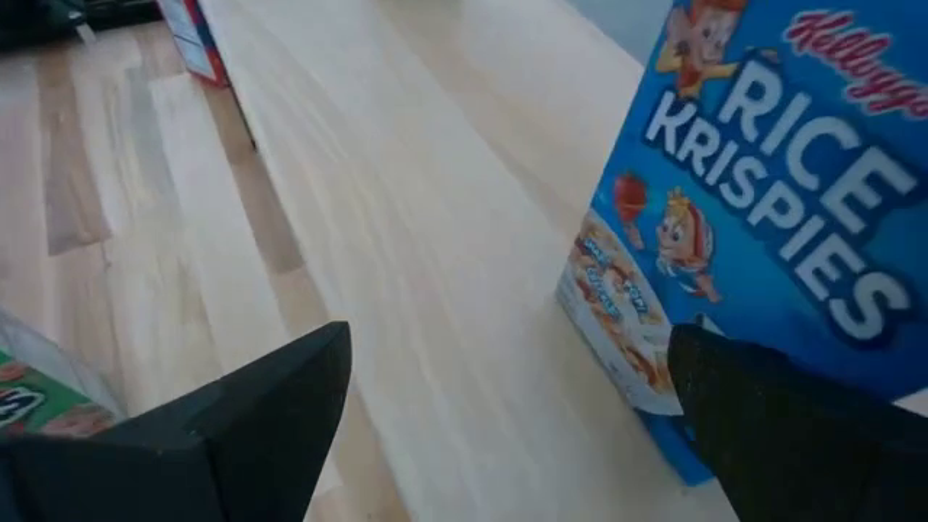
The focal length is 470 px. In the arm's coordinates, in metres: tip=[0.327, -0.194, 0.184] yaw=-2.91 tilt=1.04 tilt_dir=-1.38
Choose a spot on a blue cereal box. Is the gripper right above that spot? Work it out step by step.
Blue cereal box: pixel (783, 218)
Where the gripper would land: (498, 407)
Error right in the picture: about 0.038 m
Error up in the picture: about -0.001 m
Picture right, in the arm's axes = (cos(yaw), sin(yaw)) = (cos(-2.91), sin(-2.91)) = (-0.973, -0.230)
Picture up, in the arm's axes = (-sin(yaw), cos(yaw)) = (0.230, -0.973)
Move = error right * picture right + error up * picture up = 0.038 * (-0.973, -0.230) + (-0.001) * (0.230, -0.973) = (-0.037, -0.008) m
Goal = tip + move = (0.327, -0.194) + (-0.037, -0.008) = (0.290, -0.202) m
Distance to move = sqrt((-0.037)^2 + (-0.008)^2) = 0.038 m
Lined up (within 0.02 m)? 0.038 >= 0.02, so no
